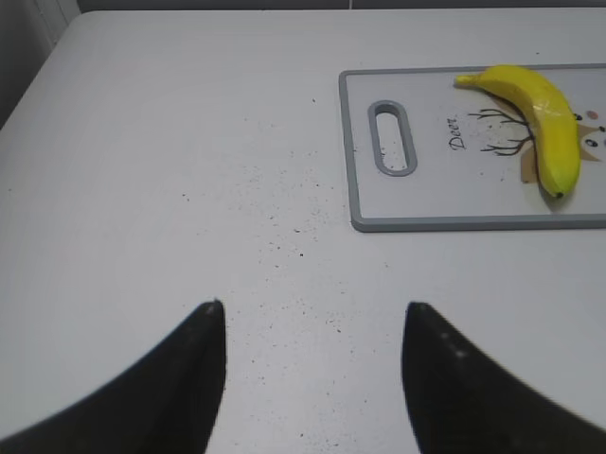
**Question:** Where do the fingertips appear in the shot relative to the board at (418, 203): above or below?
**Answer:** Below

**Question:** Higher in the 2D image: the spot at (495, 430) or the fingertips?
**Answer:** The fingertips

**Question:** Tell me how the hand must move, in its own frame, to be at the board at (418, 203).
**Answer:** Right 9.7 cm, down 6.6 cm, forward 29.2 cm

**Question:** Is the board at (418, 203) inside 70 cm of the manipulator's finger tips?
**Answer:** Yes

